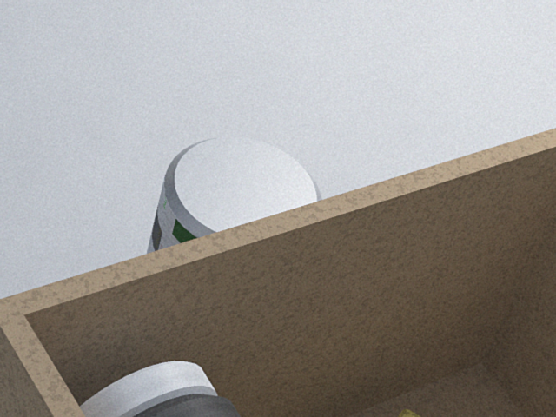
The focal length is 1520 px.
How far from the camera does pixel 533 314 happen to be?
747 millimetres

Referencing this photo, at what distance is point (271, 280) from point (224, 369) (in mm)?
55

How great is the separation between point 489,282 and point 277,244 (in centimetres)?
16.8

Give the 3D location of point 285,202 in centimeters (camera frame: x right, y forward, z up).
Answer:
(0.3, 69.0, 0.3)

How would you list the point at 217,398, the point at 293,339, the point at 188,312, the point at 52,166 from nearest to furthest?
the point at 217,398 → the point at 188,312 → the point at 293,339 → the point at 52,166

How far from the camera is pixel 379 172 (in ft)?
2.897

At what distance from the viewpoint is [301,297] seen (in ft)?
2.089

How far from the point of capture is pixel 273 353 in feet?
2.162

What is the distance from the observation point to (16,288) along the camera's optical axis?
0.764 metres

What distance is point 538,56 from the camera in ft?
3.261

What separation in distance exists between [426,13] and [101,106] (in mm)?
248

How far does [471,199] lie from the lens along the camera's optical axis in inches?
25.86

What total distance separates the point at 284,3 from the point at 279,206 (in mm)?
314

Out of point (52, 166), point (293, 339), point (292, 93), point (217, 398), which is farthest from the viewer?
point (292, 93)

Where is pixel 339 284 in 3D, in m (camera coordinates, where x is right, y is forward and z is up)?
(0.026, 0.647, -0.032)

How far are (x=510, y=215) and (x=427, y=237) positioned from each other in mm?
50

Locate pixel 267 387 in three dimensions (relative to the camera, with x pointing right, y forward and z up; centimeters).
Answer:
(-0.5, 68.0, -8.0)

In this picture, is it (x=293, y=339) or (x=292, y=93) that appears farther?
(x=292, y=93)

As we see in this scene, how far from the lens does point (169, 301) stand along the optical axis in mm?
583

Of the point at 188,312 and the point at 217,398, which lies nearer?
the point at 217,398

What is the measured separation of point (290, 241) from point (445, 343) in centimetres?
17.9

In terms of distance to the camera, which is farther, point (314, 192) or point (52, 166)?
point (52, 166)

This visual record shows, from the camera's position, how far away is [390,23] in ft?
3.227
